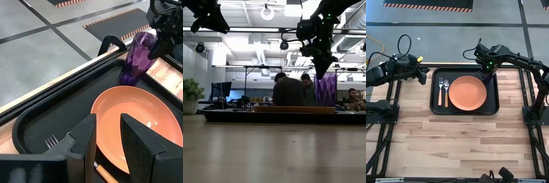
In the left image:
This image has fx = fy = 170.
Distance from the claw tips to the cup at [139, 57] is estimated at 37.0 cm.
